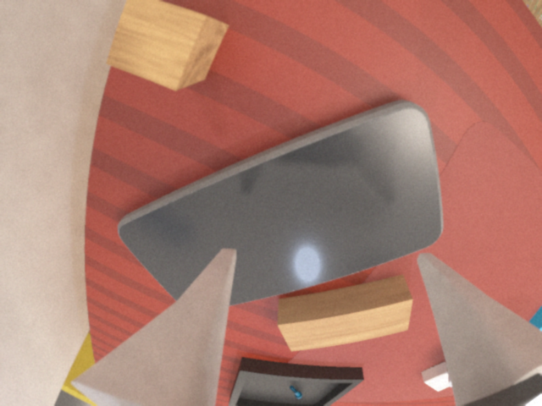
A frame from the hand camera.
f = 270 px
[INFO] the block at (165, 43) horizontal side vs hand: left
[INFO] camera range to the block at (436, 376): 0.203 meters
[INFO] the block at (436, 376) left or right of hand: right
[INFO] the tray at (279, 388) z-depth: 0.231 meters
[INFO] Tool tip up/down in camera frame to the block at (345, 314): down
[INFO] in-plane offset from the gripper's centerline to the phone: 0.011 meters left, 0.007 meters up
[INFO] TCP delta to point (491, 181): 0.089 meters right, 0.020 meters up, 0.029 meters forward
